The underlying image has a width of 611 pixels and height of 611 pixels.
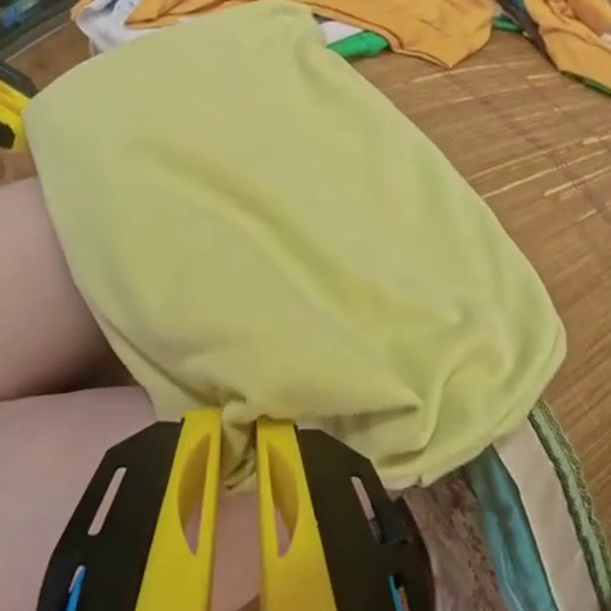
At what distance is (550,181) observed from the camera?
1.000 feet

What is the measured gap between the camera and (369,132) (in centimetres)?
23.3

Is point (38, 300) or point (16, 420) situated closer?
point (16, 420)

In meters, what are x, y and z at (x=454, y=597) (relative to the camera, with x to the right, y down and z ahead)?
(0.176, 0.290, 0.332)

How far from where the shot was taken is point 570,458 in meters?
0.199

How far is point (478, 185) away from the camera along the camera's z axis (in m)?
0.295

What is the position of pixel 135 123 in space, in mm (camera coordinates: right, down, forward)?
(-88, -107, 204)

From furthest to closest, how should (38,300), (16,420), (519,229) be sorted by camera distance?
(519,229) → (38,300) → (16,420)

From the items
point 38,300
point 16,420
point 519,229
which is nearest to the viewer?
point 16,420

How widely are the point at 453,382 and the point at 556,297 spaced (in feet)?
0.465

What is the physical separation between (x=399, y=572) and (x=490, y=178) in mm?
306

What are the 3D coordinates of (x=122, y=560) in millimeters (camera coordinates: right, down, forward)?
(-34, 47, 58)

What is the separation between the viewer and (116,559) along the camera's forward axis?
58mm

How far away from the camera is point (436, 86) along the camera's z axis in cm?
36.5

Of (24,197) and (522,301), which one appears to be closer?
(522,301)

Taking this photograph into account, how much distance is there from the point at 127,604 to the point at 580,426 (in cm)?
25.7

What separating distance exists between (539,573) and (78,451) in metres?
0.271

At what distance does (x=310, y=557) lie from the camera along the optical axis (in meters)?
0.066

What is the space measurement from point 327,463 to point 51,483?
14.8cm

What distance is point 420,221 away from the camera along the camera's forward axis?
0.209 m

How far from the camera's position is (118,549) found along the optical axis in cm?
6.0

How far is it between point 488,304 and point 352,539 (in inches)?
5.98
